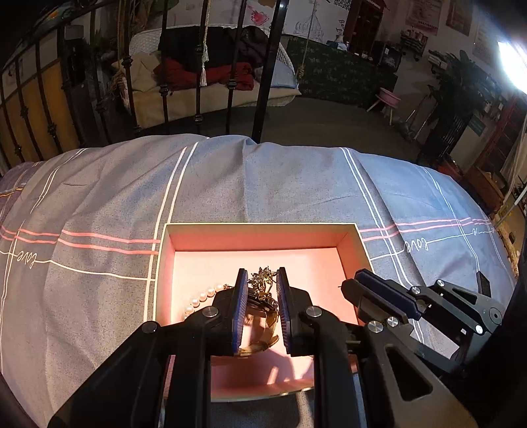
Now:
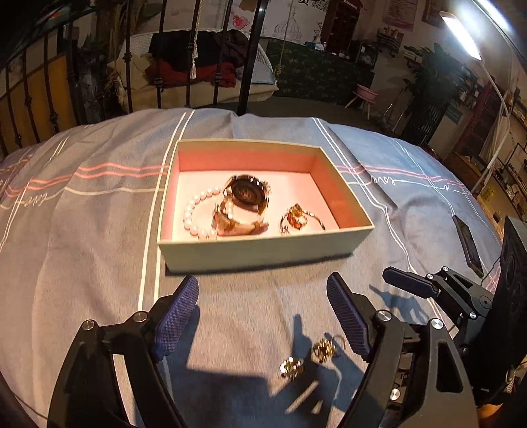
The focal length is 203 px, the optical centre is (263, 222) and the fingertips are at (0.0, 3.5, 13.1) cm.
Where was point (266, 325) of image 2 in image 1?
out of view
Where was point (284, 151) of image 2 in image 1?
[307, 230]
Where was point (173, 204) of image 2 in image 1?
[169, 303]
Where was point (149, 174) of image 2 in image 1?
[138, 252]
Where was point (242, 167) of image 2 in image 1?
[252, 248]
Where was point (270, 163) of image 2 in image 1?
[288, 243]
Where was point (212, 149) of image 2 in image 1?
[212, 232]
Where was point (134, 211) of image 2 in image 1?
[126, 309]
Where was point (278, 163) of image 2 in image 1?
[298, 242]
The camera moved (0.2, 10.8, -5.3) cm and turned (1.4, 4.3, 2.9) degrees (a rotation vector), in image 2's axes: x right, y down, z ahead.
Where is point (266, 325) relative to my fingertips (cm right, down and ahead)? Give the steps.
Match in image 1: out of view, so can't triangulate
Estimated depth ~ 14.8 cm
Right of the camera ~ 0.2 cm
Down from the camera ~ 8.3 cm
From the fingertips = (right, down, depth) - fingertips = (0.2, 8.3, 14.8) - (0.0, 3.5, 13.1) = (0.2, 4.8, 1.7) cm
If I closed now, would that point be between the fingertips? no
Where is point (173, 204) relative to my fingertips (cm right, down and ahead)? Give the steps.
Match in image 1: (169, 303)
Lens distortion: too large to triangulate
Estimated depth ~ 20.3 cm
Right of the camera ~ -9.6 cm
Down from the camera ~ -1.8 cm
From the fingertips = (right, down, depth) - fingertips = (-9.6, -1.8, 20.3) - (0.0, 3.5, 13.1) = (-9.6, -5.3, 7.2) cm
If I closed now, would that point be between the fingertips? no
